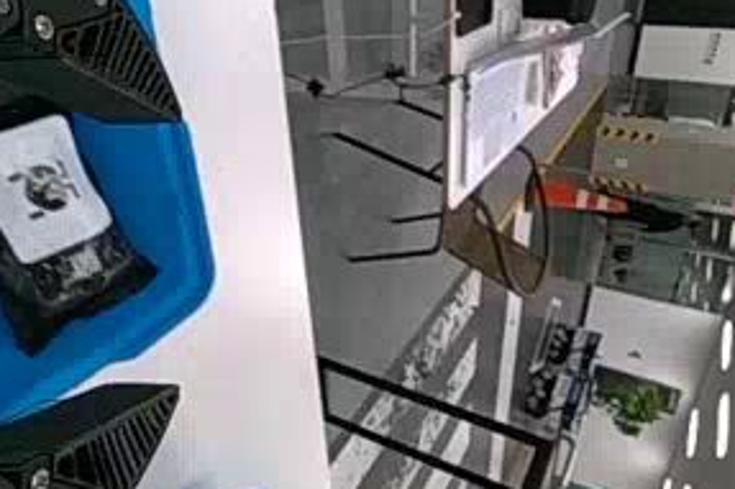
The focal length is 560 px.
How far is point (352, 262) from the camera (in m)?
2.288
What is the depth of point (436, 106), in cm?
272.4
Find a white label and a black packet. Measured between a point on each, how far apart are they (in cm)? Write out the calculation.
White label: pixel (21, 162), depth ≈ 28.1 cm
Black packet: pixel (57, 288), depth ≈ 29.7 cm
Offset in the image plane ≈ 6.6 cm
Depth offset = 29.7 - 28.1 = 1.6 cm
Total distance = √(offset in the image plane² + depth offset²) = √(6.6² + 1.6²) = 6.8 cm
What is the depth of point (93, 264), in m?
0.311
